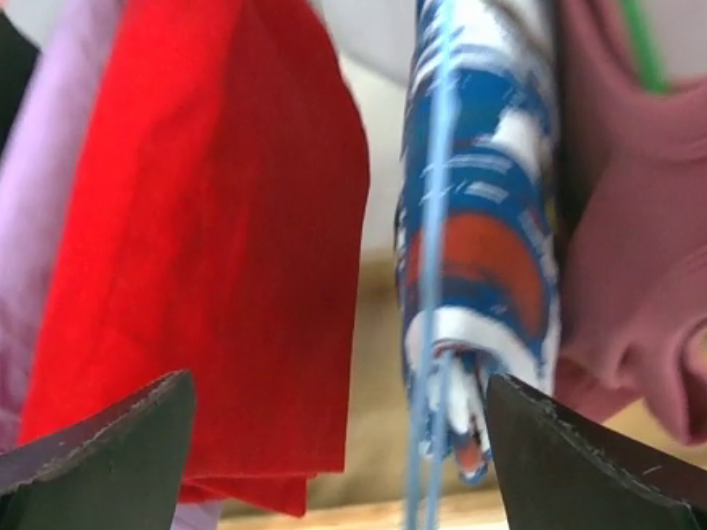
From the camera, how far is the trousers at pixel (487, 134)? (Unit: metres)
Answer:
0.259 metres.
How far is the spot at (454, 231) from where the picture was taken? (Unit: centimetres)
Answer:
23.8 centimetres.
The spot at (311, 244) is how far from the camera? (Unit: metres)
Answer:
0.356 metres.
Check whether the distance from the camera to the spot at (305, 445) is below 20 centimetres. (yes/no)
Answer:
No.
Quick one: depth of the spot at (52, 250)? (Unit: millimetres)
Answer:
271 millimetres.
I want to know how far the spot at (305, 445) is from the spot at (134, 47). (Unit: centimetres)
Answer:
22.4 centimetres.
